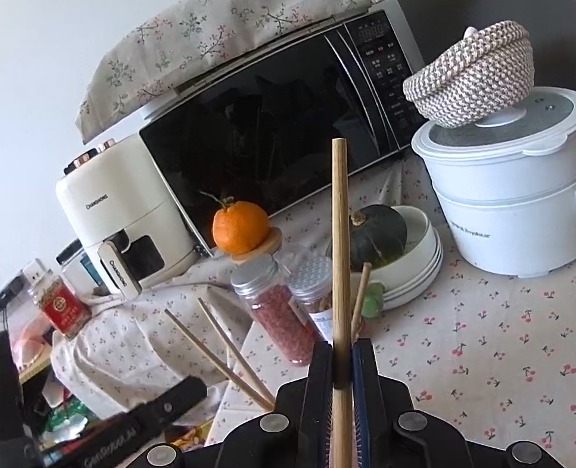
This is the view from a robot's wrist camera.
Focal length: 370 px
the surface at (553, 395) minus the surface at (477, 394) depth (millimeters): -51
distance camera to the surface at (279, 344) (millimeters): 446
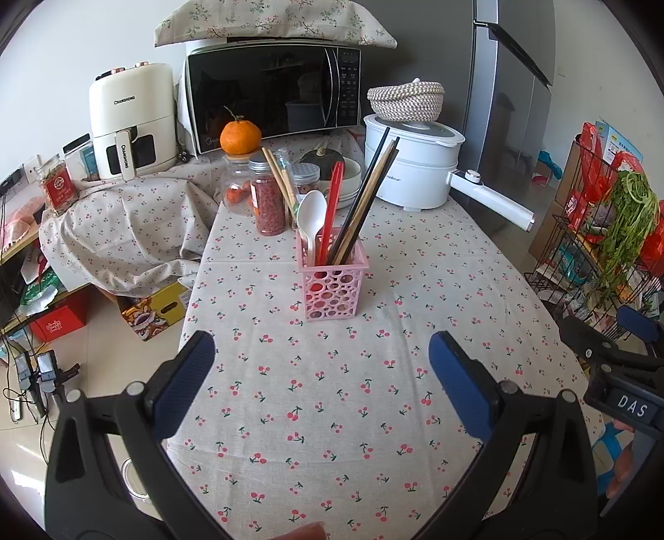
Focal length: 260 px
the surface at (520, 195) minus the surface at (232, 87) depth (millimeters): 518
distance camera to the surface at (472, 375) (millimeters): 70
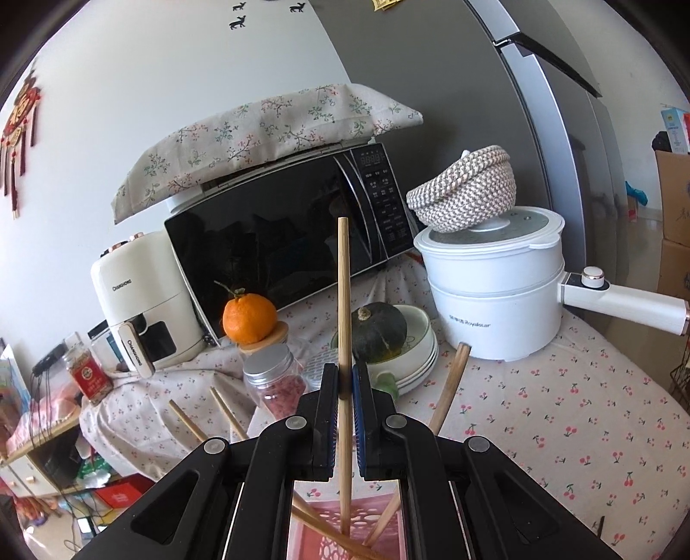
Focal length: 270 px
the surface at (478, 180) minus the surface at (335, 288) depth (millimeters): -290
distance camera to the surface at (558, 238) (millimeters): 222
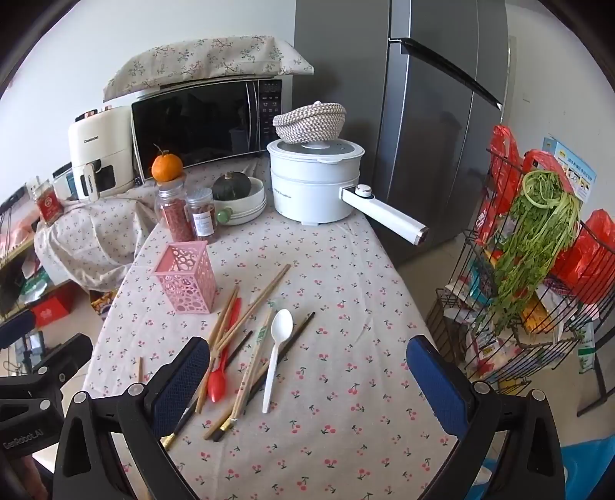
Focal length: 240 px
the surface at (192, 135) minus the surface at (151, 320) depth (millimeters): 184
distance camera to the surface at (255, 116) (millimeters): 580
